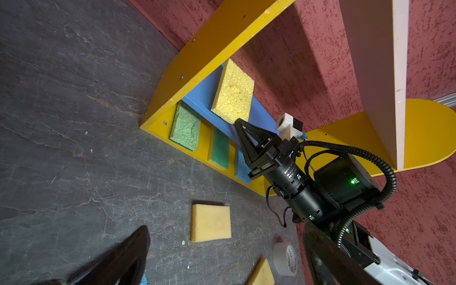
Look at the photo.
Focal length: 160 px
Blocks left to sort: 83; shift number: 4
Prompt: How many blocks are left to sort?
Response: There are 83 blocks left to sort.

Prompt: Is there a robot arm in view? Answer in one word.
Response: Yes

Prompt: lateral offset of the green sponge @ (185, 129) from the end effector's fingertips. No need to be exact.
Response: 10cm left

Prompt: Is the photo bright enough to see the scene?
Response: Yes, the scene is lit well enough to make out the objects.

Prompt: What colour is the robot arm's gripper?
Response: Black

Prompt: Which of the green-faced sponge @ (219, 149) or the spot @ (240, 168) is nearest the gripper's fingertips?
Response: the green-faced sponge

